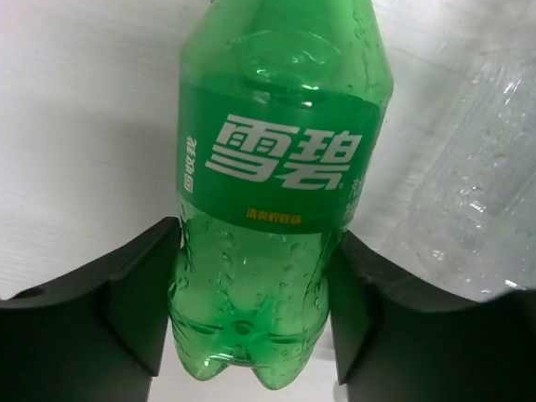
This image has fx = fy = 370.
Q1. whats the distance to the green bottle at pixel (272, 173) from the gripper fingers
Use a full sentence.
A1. Right now, the green bottle at pixel (272, 173) is 6.0 cm from the gripper tips.

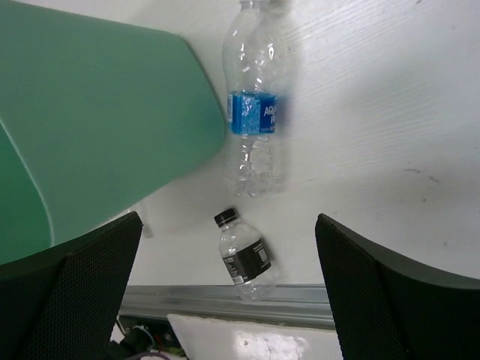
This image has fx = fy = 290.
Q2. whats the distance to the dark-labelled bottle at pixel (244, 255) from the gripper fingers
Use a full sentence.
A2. Right now, the dark-labelled bottle at pixel (244, 255) is 27.6 cm from the gripper tips.

